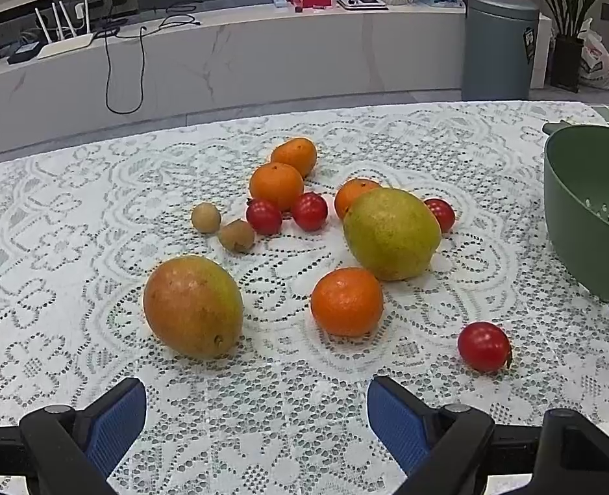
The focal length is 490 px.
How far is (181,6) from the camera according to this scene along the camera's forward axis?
5.421 feet

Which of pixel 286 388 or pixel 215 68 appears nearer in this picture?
pixel 286 388

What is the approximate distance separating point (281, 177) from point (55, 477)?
1.214 ft

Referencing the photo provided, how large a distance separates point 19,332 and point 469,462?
362 millimetres

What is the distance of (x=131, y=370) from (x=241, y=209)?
0.633ft

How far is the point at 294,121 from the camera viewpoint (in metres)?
0.588

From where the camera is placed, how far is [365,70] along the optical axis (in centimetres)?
163.9

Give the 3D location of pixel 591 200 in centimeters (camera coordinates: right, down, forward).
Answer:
(28.8, -4.9, 42.2)

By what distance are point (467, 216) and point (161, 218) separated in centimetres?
28.4

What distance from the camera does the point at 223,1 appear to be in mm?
1670

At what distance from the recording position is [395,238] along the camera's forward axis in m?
0.334

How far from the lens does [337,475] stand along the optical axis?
25.0cm

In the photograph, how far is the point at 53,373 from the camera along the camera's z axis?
11.93 inches

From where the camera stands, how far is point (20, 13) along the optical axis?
1.472 meters

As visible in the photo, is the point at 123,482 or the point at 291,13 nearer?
the point at 123,482

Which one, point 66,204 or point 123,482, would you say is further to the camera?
point 66,204

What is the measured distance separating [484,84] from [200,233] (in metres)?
1.430

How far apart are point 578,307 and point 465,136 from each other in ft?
0.914

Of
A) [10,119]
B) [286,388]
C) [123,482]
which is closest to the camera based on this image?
[123,482]

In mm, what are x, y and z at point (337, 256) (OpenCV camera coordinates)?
(27, 7, 390)

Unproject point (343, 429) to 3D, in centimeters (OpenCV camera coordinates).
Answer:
(2.5, 10.7, 27.3)

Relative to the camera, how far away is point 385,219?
0.336 metres

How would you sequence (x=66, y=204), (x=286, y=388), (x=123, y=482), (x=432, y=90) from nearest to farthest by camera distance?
(x=123, y=482), (x=286, y=388), (x=66, y=204), (x=432, y=90)
